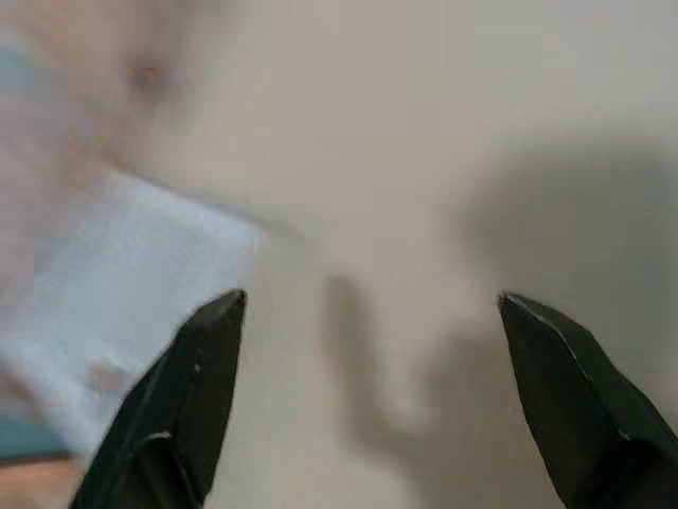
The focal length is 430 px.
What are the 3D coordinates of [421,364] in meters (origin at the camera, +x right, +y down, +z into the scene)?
(0.027, 0.039, 0.146)

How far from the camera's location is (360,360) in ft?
0.515

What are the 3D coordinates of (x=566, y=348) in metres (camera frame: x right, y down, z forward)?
(0.040, 0.018, 0.077)

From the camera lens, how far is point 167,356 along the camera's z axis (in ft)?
0.255

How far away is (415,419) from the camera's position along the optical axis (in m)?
0.143

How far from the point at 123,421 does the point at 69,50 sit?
0.263 meters

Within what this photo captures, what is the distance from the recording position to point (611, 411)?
0.217 feet

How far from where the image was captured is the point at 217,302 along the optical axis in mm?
100

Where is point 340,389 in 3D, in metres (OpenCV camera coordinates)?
(0.000, 0.051, 0.156)

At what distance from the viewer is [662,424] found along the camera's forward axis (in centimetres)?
6.6

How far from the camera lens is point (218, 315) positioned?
89mm

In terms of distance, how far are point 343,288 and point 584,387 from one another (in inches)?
4.05

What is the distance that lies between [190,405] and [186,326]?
19 mm

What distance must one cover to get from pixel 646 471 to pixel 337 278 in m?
0.116

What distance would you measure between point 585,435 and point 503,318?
0.039 metres

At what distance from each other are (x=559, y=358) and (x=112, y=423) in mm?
78

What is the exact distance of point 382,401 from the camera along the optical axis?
5.91 inches

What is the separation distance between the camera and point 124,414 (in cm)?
6.9
